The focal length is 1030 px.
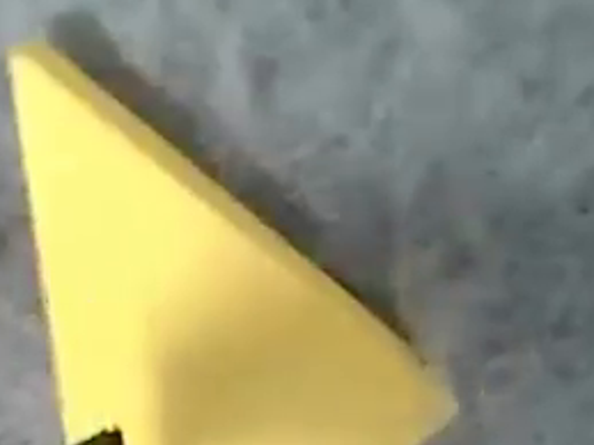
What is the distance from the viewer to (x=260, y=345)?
12.7 cm

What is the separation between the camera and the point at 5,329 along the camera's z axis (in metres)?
0.132

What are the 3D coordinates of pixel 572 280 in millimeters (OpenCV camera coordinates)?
(34, 7, 132)

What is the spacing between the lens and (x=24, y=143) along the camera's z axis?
0.116m

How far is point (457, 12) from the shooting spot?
119 mm

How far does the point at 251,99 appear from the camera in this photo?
0.121 metres

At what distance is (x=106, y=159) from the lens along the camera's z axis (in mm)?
117

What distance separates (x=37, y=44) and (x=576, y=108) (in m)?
0.062

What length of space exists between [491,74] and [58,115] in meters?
0.049

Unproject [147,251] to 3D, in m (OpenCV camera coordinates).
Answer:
(-0.018, 0.003, 0.122)

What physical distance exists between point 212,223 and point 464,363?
1.56 inches

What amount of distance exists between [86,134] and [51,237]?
0.014 m

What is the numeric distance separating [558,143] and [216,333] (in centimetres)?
4.6

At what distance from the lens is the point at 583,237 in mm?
130

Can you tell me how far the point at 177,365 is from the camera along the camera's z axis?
5.05 inches

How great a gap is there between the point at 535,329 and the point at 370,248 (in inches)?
0.95

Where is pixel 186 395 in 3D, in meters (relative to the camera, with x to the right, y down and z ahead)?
(-0.014, 0.022, 0.130)

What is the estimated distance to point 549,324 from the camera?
0.440ft
